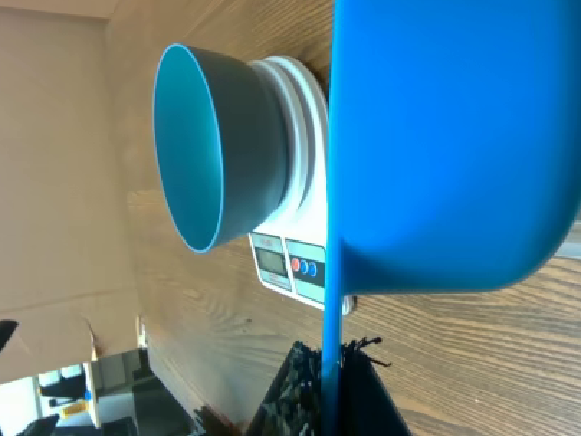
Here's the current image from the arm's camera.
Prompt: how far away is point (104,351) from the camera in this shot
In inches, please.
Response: 44.5 in

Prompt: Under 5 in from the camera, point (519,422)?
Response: no

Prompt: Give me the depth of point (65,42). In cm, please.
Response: 91.4 cm

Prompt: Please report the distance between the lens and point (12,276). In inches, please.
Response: 38.7 in

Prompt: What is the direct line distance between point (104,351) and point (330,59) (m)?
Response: 0.987 m

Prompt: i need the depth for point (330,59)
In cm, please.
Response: 36.7 cm

